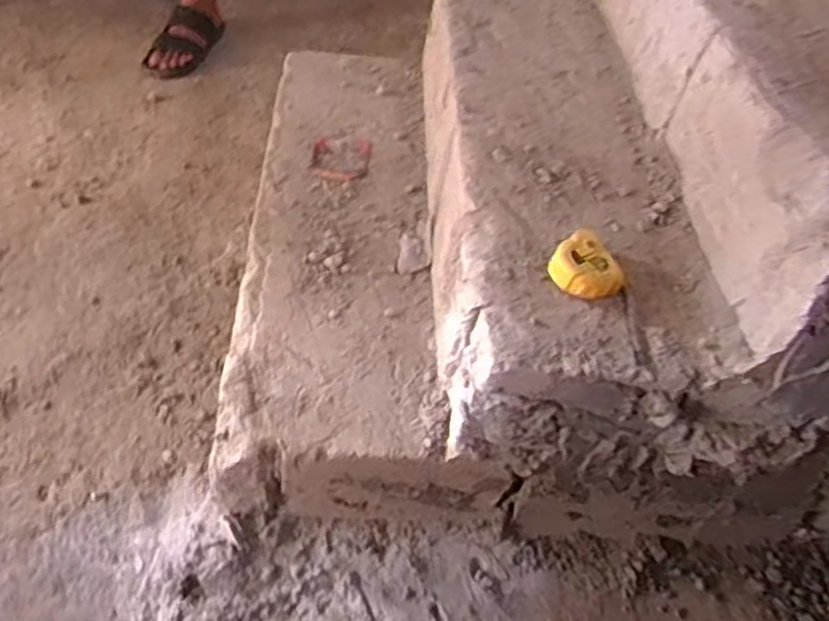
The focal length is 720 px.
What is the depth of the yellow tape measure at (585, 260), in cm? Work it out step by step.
Edges: (570, 234), (617, 294)
Real size: about 7.7 cm
Apparent size = sqrt((617 - 570)^2 + (294 - 234)^2) = 76 px
Depth = focal length * real size / apparent size = 720 * 7.7 / 76 = 72.9 cm
